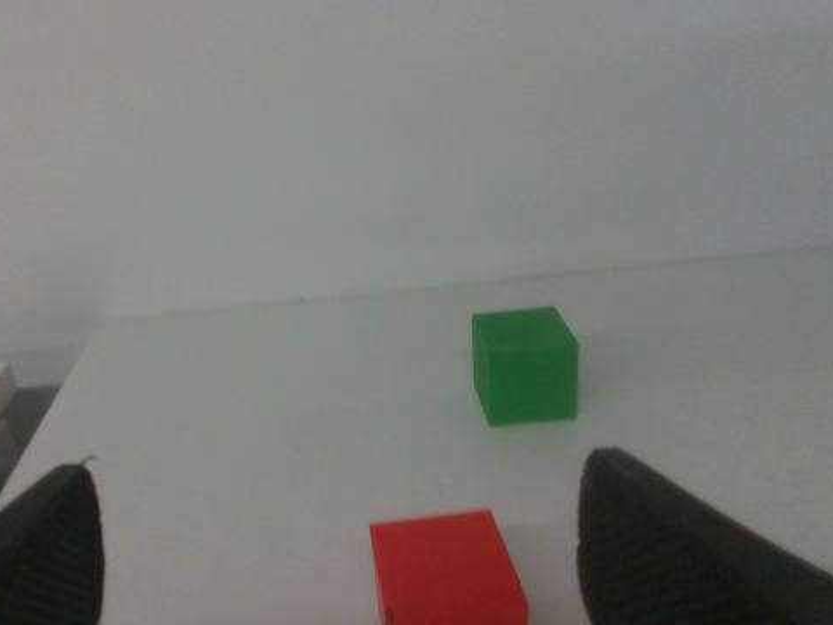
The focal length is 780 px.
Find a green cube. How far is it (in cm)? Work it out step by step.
Pixel: (524, 363)
Edges: (521, 309), (532, 423)
Size in pixels = √((532 - 521)² + (423 - 309)²) = 115 px
Real size ≈ 7.0 cm
Distance = focal length · real size / size in pixels = 780 · 7.0 / 115 = 47.5 cm
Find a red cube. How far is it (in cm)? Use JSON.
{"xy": [448, 568], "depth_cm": 30.3}
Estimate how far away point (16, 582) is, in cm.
8.9
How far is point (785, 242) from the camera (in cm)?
64.6
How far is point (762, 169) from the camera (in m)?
0.621
